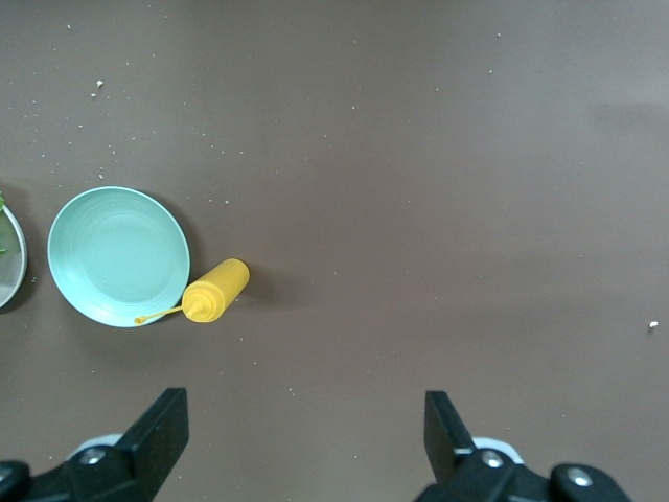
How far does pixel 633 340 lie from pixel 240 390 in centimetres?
59.3

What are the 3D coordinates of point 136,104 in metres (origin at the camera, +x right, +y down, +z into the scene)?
(-0.272, -0.201, 0.543)

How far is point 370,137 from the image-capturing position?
547 millimetres

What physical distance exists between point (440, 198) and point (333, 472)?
1.498 feet

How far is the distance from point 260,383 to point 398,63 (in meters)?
0.496

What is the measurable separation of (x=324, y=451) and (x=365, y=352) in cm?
17.7

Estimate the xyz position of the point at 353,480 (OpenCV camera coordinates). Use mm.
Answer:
(26, 363, 642)

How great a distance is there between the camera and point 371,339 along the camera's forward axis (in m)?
0.598

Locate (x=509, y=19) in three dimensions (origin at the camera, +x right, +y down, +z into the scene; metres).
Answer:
(0.223, -0.302, 0.519)

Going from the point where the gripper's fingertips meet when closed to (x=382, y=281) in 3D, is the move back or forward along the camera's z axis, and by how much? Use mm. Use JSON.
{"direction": "forward", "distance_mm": 418}

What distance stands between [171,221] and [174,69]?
0.202 meters

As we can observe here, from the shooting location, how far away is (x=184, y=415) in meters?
0.147

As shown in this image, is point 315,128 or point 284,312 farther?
point 284,312

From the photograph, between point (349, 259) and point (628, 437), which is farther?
point (628, 437)

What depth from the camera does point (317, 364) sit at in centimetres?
60.6

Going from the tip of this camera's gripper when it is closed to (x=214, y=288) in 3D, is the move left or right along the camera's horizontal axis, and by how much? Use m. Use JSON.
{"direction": "left", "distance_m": 0.124}

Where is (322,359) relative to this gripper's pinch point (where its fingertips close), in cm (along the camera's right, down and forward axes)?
(-1.1, 9.9, 44.1)

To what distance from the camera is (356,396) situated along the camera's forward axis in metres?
0.615

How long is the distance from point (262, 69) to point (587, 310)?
571mm

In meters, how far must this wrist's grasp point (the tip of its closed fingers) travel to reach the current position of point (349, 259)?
0.417

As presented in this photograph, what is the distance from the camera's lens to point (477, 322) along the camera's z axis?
0.592 meters

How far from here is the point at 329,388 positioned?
0.613 meters

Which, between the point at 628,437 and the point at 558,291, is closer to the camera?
the point at 558,291

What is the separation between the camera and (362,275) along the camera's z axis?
0.581 m

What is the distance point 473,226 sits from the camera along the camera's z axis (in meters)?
0.567
